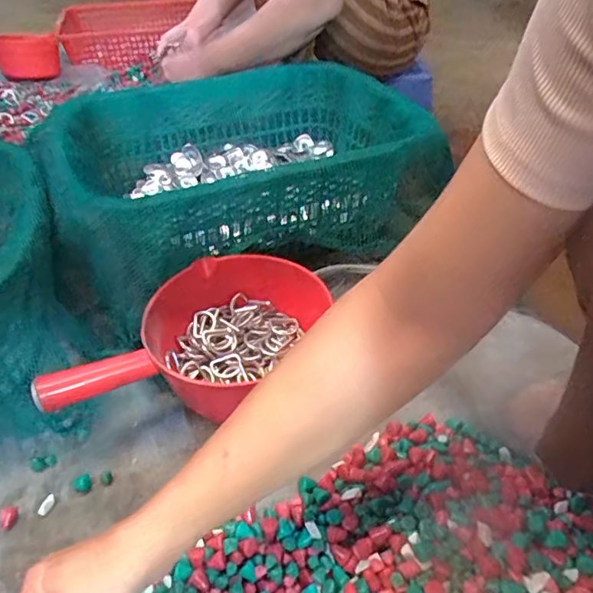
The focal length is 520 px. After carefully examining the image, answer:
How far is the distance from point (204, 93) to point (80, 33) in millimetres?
621

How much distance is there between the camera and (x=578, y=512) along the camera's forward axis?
0.426m

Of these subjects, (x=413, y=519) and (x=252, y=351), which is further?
(x=252, y=351)

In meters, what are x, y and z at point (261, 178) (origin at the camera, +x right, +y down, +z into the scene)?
(-0.039, -0.131, 0.578)

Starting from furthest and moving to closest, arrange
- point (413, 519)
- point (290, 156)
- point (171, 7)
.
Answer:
1. point (171, 7)
2. point (290, 156)
3. point (413, 519)

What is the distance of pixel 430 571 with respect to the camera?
37.8 cm

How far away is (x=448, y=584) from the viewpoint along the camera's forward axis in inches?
14.90

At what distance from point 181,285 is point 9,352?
178 mm

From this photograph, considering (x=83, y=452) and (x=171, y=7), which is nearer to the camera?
(x=83, y=452)

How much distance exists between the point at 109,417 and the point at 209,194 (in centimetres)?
25.3

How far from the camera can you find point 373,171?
0.642m

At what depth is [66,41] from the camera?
1.206 m

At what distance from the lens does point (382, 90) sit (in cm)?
78.8

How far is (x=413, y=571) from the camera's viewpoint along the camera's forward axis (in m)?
0.379

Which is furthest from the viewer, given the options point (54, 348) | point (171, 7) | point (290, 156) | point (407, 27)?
point (171, 7)

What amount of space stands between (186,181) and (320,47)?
327 mm

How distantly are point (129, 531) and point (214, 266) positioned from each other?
0.311 metres

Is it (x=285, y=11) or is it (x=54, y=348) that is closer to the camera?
(x=54, y=348)

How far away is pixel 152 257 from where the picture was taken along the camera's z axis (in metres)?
0.598

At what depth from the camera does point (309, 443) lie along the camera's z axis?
0.324 metres

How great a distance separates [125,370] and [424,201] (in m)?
0.461

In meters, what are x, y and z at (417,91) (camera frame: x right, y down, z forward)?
(0.258, -0.439, 1.114)

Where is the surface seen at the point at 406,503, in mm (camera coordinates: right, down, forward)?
(90, 170, 427)
